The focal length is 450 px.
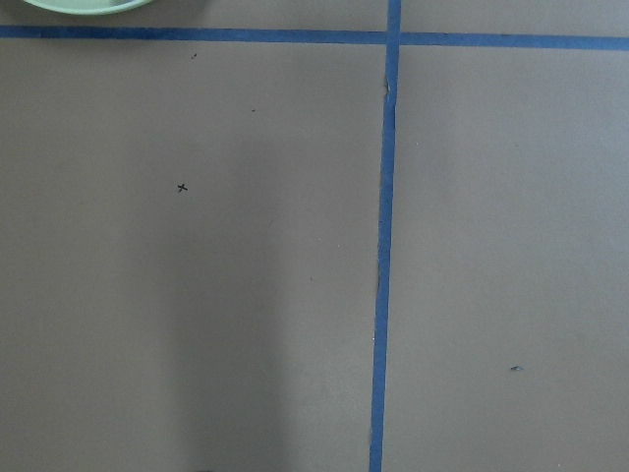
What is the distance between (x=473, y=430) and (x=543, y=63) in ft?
0.99

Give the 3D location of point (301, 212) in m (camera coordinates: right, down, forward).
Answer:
(-0.012, -0.018, 0.369)

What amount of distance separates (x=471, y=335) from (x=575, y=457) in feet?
0.43

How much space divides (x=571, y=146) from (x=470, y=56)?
10.8cm

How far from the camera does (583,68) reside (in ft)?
1.18

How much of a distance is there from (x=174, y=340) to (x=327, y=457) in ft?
0.52

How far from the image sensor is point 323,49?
365mm

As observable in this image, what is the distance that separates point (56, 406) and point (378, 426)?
0.883 ft

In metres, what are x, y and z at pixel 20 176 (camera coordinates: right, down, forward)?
(-0.245, -0.048, 0.375)

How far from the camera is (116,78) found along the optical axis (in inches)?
14.59

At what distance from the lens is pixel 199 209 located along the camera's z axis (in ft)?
1.22

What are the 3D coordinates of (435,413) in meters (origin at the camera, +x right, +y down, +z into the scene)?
(0.098, 0.146, 0.370)

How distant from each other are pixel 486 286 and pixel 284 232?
16.9 cm

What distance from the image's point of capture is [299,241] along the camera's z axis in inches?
14.57

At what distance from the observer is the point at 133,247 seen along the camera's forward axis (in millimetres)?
374

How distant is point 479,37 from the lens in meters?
0.36

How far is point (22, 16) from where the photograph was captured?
0.37 meters

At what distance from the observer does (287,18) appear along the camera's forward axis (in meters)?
0.36
